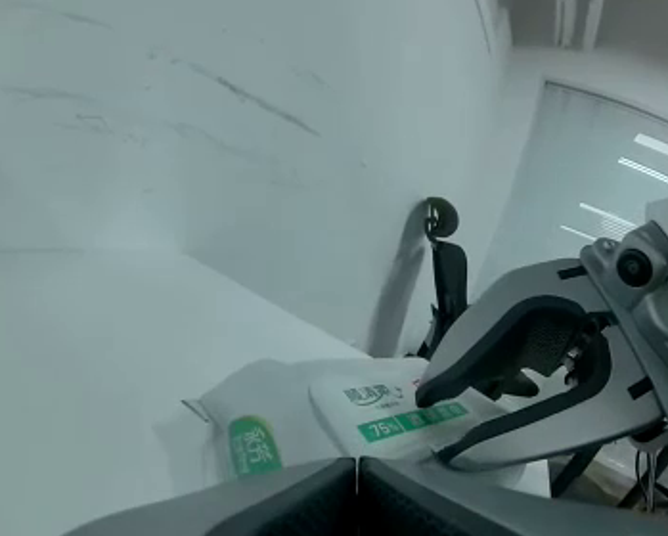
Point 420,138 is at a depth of 128.3 cm.
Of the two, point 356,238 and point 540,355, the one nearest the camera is point 540,355.
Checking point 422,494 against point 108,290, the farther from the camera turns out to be point 108,290.
